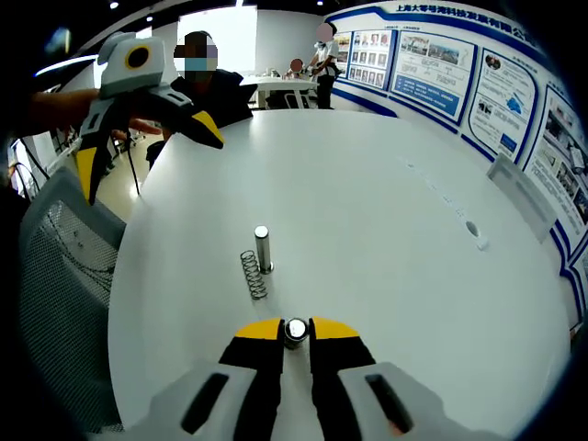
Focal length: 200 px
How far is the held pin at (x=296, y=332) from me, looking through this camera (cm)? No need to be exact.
around 11 centimeters

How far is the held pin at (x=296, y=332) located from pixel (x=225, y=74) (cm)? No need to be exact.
around 100 centimeters

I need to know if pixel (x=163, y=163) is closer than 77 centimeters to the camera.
yes

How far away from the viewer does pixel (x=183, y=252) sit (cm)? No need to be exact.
around 20 centimeters

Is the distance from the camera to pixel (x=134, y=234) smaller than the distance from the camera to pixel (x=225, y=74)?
yes

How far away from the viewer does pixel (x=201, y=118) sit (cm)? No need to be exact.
around 15 centimeters

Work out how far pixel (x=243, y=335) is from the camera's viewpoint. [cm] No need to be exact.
around 8 centimeters

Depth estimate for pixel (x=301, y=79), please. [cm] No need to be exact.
around 200 centimeters

